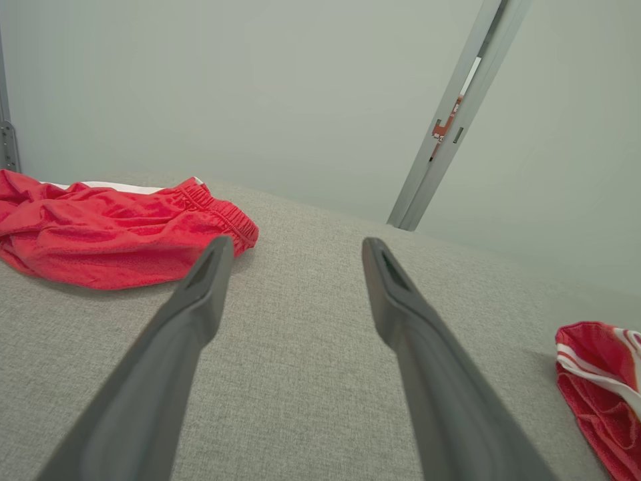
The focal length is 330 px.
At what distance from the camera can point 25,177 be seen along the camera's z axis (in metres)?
0.285

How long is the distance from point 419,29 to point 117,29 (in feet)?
1.995

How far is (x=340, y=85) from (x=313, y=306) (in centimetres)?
53.8

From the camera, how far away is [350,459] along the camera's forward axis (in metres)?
0.196

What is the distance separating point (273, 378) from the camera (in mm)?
221

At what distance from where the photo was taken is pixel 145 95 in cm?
67.7

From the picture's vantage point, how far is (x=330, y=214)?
46.2 cm

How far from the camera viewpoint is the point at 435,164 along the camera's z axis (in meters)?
0.749

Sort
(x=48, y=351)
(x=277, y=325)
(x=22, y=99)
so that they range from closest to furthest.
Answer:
(x=48, y=351)
(x=277, y=325)
(x=22, y=99)

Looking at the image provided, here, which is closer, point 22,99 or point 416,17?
point 416,17

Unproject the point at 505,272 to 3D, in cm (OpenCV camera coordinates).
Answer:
(25.0, 4.3, 46.9)

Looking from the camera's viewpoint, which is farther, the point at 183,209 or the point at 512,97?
the point at 512,97

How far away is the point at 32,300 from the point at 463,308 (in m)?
0.380

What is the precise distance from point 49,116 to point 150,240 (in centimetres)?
76.8

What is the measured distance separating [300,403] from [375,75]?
0.637 m

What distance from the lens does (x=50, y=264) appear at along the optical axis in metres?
0.216

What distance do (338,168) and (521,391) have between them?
1.866 ft

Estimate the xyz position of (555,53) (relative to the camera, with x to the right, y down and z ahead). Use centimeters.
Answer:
(44.4, -35.5, 63.3)

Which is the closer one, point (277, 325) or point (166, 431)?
point (166, 431)

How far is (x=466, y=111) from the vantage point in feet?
2.263

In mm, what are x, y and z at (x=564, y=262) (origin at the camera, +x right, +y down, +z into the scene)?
(607, 54, 864)

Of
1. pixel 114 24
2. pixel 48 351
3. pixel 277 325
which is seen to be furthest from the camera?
pixel 114 24

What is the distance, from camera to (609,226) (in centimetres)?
81.1
